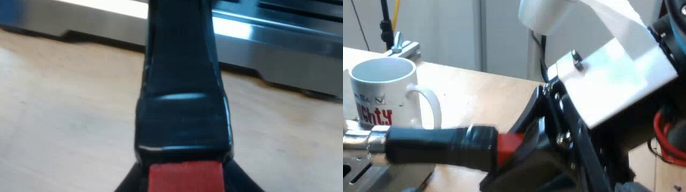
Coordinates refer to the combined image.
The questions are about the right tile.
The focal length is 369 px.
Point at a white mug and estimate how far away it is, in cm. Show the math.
Location: (384, 93)
Edges: (353, 93), (433, 93)
Size in pixels = 433 - 353 = 80 px
Real size: about 9.7 cm
Depth = focal length * real size / size in pixels = 369 * 9.7 / 80 = 44.7 cm
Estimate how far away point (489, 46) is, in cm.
131.0
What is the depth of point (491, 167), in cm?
23.3
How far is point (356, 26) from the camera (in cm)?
127.3
